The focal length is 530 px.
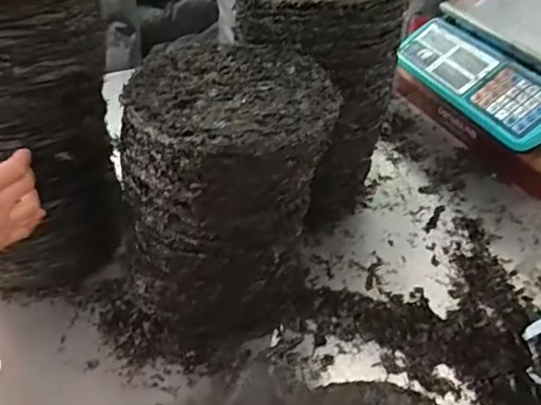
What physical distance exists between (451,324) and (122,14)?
121.9 centimetres

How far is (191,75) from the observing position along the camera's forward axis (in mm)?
511

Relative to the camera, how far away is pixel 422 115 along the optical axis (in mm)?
910

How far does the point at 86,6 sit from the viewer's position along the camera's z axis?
0.546 metres

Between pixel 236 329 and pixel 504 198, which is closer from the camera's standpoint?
pixel 236 329

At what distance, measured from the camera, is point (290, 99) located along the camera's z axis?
484mm

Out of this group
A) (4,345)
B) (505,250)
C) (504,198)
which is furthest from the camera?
(504,198)

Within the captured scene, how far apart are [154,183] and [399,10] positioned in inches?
13.01

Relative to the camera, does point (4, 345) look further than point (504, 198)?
No

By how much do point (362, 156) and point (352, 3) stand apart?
213mm

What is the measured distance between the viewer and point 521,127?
2.311ft

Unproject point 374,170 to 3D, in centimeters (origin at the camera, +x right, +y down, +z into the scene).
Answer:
(15.8, -4.9, 80.5)

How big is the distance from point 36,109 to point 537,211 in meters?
0.638

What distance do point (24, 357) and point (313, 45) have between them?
45.4 cm

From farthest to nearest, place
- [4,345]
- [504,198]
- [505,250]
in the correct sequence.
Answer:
[504,198]
[505,250]
[4,345]

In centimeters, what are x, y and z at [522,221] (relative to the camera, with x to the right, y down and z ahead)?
(33.3, 2.4, 70.6)

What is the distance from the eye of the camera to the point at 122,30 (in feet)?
4.719

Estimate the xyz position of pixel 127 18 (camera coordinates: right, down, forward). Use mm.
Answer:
(-395, -509, 1443)

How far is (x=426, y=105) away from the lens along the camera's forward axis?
2.964 feet

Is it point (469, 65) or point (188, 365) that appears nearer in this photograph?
point (188, 365)

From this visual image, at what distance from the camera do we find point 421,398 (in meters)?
0.496

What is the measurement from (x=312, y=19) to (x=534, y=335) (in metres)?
0.399

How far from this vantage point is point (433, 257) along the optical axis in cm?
66.7
